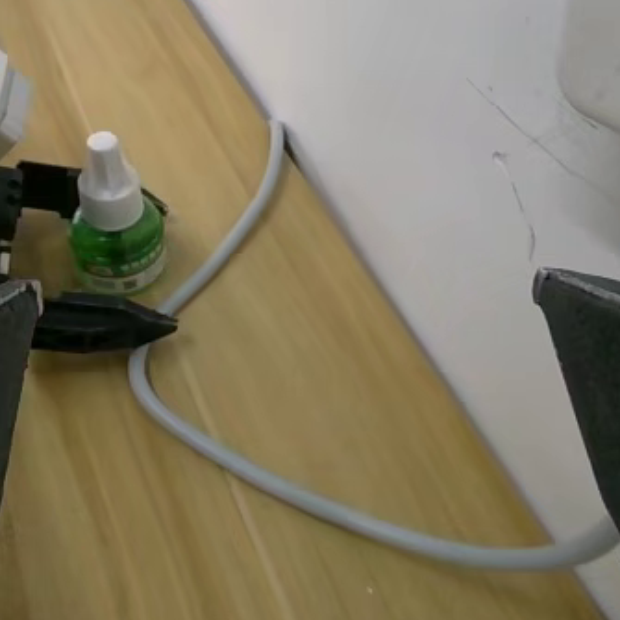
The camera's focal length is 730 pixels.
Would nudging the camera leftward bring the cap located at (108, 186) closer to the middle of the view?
Yes.

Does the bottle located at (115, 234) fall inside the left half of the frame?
Yes.

